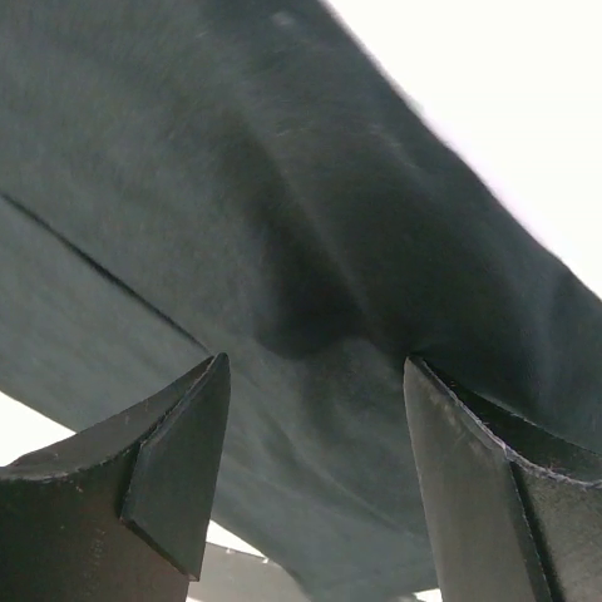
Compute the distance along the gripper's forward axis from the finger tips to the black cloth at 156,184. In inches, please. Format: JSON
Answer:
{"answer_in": 1.2}
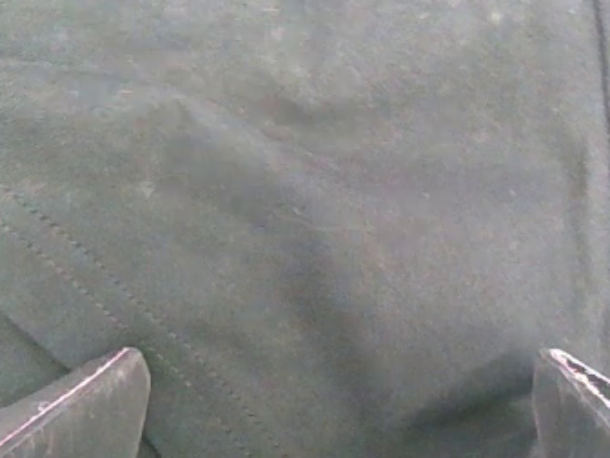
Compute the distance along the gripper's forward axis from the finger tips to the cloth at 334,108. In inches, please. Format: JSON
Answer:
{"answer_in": 1.9}
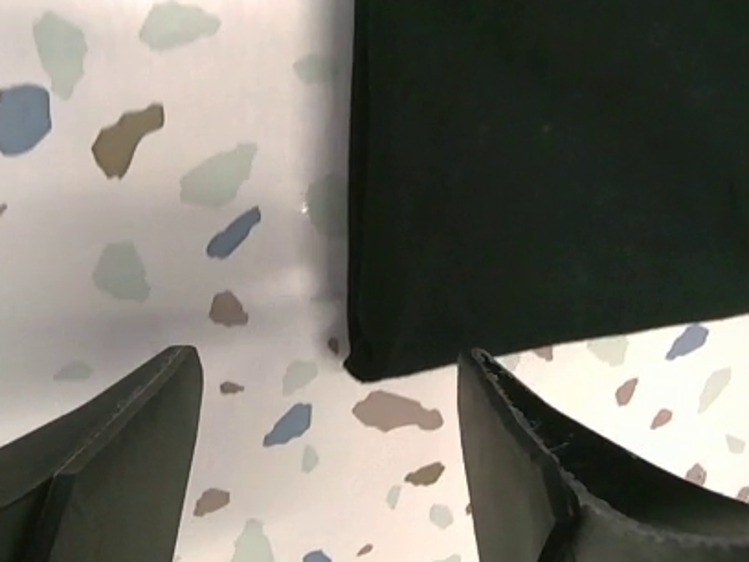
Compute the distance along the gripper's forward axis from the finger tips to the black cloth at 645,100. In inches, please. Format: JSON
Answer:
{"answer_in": 3.3}
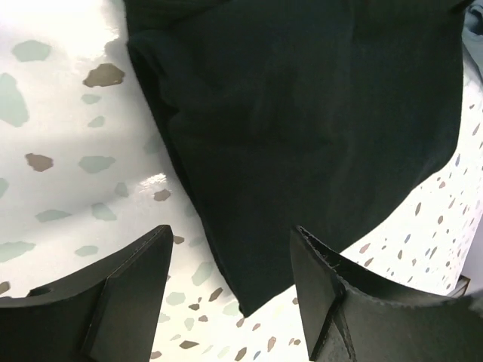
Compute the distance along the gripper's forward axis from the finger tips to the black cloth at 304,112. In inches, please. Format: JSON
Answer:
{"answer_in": 3.2}
